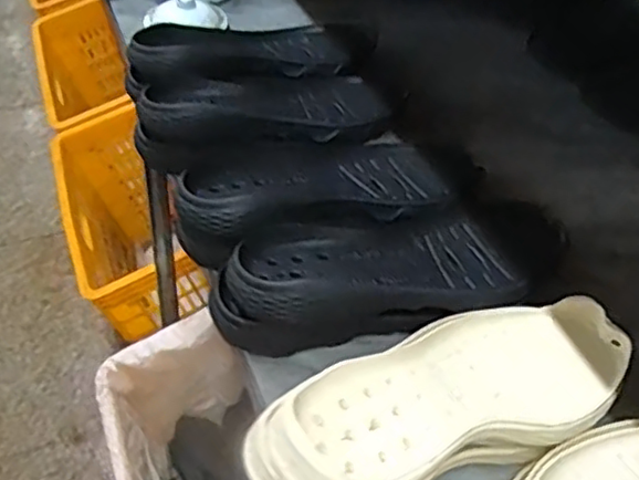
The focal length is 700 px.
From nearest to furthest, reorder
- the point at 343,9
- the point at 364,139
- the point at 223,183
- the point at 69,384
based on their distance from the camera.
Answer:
the point at 223,183, the point at 364,139, the point at 343,9, the point at 69,384

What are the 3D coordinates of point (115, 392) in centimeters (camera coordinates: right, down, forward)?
(-32.4, 24.1, 111.5)

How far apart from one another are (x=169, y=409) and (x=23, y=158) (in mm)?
1393

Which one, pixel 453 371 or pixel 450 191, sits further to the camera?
pixel 450 191

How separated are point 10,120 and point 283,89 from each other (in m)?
2.01

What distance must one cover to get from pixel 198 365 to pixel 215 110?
598 millimetres

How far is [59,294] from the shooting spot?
1.80m

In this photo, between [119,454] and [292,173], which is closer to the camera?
[292,173]

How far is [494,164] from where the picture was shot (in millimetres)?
718

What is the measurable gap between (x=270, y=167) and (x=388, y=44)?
0.29 m

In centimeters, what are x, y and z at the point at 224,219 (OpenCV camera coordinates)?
(-7.7, -1.7, 57.0)

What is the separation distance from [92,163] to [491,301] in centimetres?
124.5

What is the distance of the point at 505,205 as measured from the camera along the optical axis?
66.6 cm

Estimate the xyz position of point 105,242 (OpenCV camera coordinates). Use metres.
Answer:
(-0.481, 0.006, 1.564)

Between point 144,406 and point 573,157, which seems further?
point 144,406

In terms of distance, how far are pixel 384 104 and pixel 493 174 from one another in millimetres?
144

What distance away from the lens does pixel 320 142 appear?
2.309 feet

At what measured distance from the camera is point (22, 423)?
5.103 ft

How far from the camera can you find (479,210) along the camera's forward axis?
65.8cm

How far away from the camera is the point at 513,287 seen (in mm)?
581

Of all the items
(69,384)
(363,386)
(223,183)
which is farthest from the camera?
(69,384)

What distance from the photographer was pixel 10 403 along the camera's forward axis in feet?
5.20

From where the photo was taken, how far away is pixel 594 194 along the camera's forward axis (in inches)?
27.84
